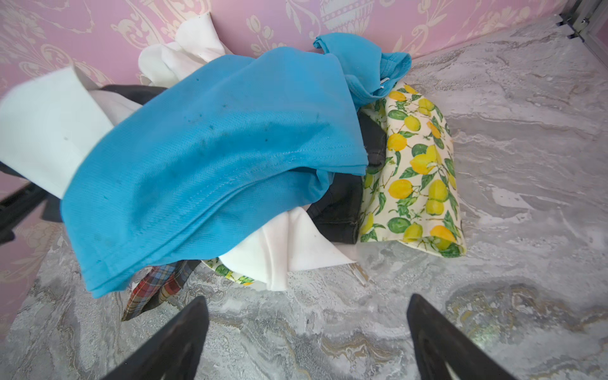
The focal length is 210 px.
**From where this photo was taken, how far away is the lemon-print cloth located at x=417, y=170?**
around 23.2 centimetres

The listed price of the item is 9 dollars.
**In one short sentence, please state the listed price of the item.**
The listed price is 9 dollars.

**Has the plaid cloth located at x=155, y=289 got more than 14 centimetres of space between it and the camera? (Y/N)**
Y

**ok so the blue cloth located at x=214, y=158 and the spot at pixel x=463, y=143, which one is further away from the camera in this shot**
the spot at pixel x=463, y=143

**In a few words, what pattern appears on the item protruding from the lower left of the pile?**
A plaid pattern

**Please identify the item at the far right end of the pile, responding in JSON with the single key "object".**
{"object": "cloth with a lemon print"}

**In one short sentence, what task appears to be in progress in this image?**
The gripper appears to be handling or sorting a pile of cloths.

